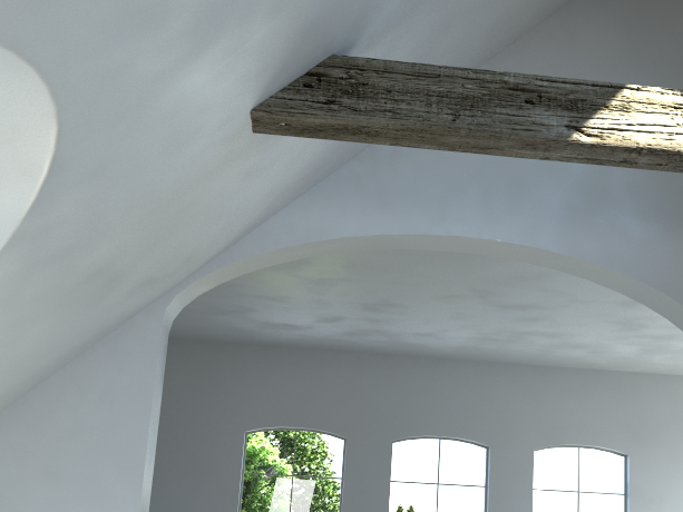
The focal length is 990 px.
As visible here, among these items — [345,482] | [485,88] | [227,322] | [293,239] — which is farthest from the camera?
[345,482]

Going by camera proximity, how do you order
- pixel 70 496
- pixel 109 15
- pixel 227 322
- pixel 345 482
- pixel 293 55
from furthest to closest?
pixel 345 482
pixel 227 322
pixel 70 496
pixel 293 55
pixel 109 15

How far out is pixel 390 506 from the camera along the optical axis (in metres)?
9.30

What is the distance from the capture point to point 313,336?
8.93 metres

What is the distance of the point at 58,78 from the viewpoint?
2355 mm

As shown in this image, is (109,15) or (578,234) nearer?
(109,15)

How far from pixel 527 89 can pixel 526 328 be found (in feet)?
15.9

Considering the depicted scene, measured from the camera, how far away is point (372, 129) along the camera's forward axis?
3354 mm

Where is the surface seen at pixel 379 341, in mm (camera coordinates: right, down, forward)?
(345, 773, 8929)

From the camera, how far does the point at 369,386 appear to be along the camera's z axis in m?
9.49

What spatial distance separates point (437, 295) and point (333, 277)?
2.65 feet

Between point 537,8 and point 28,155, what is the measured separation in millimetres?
2723

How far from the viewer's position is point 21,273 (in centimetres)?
315

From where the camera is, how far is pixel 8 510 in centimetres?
412

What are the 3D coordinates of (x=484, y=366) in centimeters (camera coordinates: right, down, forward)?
(140, 109, 960)

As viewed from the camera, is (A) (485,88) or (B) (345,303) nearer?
(A) (485,88)

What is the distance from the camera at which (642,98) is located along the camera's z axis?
336 cm

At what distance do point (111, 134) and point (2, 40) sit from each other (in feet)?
2.25

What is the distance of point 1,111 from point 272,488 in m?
7.27

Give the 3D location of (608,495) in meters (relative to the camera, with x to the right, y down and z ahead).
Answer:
(2.61, 2.35, 9.41)

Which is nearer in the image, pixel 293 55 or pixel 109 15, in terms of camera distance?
pixel 109 15

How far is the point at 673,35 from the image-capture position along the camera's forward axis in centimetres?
485

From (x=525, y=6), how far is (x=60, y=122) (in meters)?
2.53
